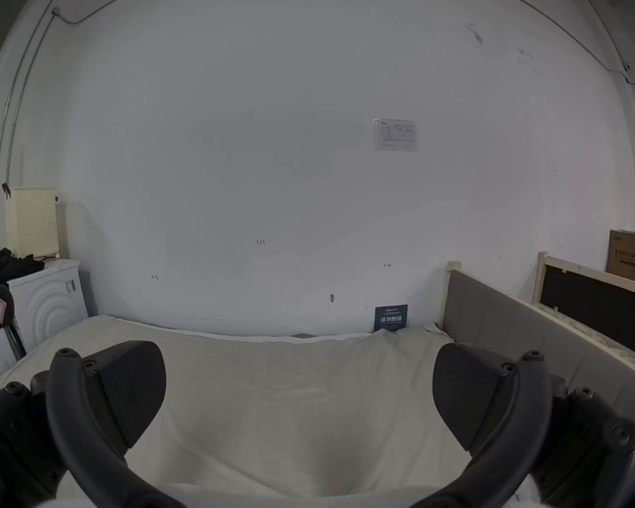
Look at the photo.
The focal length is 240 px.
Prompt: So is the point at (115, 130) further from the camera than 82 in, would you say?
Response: No

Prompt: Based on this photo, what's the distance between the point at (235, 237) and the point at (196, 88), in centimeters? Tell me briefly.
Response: Taking depth into account, the point at (235, 237) and the point at (196, 88) are 83.8 cm apart.

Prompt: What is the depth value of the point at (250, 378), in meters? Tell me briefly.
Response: Measured from the camera, the point at (250, 378) is 0.783 m away.

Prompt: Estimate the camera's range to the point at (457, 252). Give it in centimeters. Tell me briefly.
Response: The range from the camera to the point at (457, 252) is 114.1 cm.

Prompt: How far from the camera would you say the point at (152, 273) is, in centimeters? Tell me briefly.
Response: From where the picture was taken, the point at (152, 273) is about 112.2 cm away.

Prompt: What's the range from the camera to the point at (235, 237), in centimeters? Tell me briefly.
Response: From the viewpoint of this photo, the point at (235, 237) is 109.8 cm away.

